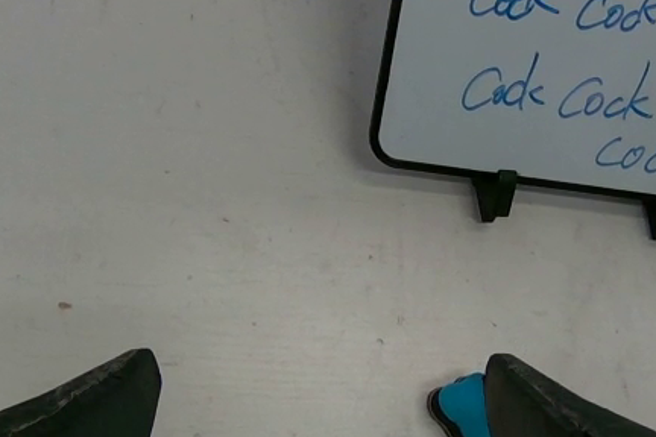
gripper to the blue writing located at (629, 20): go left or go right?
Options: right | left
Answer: right
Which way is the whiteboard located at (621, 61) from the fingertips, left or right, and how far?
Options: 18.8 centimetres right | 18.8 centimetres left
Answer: 18.8 centimetres right
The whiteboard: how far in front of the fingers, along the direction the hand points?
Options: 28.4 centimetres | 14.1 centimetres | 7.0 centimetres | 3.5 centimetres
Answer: 28.4 centimetres
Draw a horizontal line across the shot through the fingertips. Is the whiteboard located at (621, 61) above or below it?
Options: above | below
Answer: above
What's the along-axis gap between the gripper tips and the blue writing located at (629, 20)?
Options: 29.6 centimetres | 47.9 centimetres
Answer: 29.6 centimetres
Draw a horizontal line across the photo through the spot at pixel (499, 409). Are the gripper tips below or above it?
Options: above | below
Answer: above
